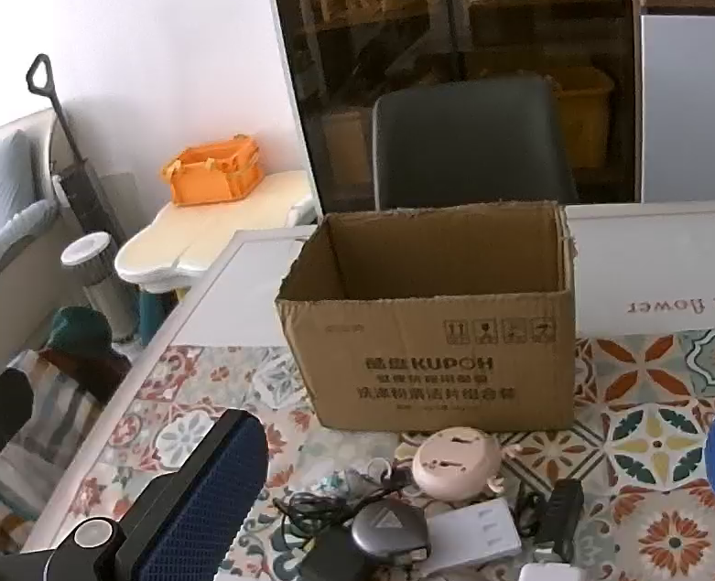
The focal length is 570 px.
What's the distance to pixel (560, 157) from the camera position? 1.049 m
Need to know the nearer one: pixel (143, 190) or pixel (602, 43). pixel (602, 43)
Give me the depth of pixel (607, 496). 0.395 m
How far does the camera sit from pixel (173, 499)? 0.091 m
